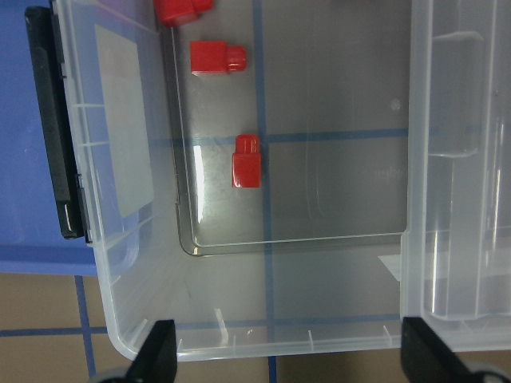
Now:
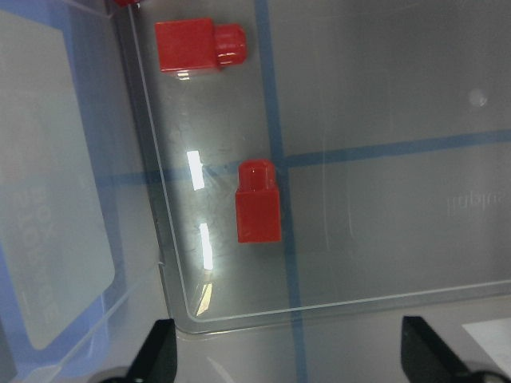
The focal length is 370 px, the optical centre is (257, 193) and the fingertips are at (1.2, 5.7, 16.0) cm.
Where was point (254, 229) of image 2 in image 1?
[243, 179]
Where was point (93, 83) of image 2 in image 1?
[148, 76]
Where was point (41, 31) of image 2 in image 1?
[125, 42]
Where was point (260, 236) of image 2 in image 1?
[246, 184]
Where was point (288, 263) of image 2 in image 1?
[265, 208]
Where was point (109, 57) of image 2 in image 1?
[157, 60]
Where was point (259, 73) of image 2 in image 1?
[253, 78]
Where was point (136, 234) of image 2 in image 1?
[163, 181]
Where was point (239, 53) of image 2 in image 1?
[242, 64]
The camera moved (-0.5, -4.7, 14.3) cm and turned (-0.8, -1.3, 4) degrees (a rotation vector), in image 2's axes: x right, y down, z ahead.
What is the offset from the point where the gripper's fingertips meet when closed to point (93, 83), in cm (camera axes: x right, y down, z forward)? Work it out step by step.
In image 1: (148, 76)
Lens distortion: small
Without the rotation = (148, 76) rotated by (0.8, 1.3, -4) degrees = (149, 79)
Shift in x = 149 - 93 = 56 px
Pixels from centre = 149 - 257 = -108 px
Depth = (focal length * move right - pixels from centre * move ahead) / shift = (370 * (-0.5) - (-108) * 14.3) / 56 = (-185 - (-1544.4)) / 56 = 1359.4 / 56 = 24.3 cm
Right of the camera = (x - centre x) * depth / focal length = (93 - 257) * 24.3 / 370 = -10.8 cm
Down from the camera = (y - centre y) * depth / focal length = (83 - 193) * 24.3 / 370 = -7.2 cm
Offset = (right, down, depth) - fingertips = (-10.8, -7.2, 24.3) - (1.2, 5.7, 16.0) = (-12.0, -12.9, 8.3) cm
If I closed now, would that point be between the fingertips? no
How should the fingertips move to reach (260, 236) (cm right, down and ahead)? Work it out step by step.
In image 1: (246, 184)
Lens distortion: small
Without the rotation = (246, 184) rotated by (0.8, 1.3, -4) degrees = (254, 179)
Shift in y = 179 - 236 = -57 px
Pixels from centre = 179 - 193 = -14 px
Depth = (focal length * move down - pixels from centre * move ahead) / shift = (370 * (-4.7) - (-14) * 14.3) / (-57) = (-1739 - (-200.2)) / (-57) = -1538.8 / (-57) = 27.0 cm
Right of the camera = (x - centre x) * depth / focal length = (260 - 257) * 27.0 / 370 = 0.2 cm
Down from the camera = (y - centre y) * depth / focal length = (236 - 193) * 27.0 / 370 = 3.1 cm
Offset = (right, down, depth) - fingertips = (0.2, 3.1, 27.0) - (1.2, 5.7, 16.0) = (-1.0, -2.6, 11.0) cm
If I closed now, would that point be between the fingertips? no
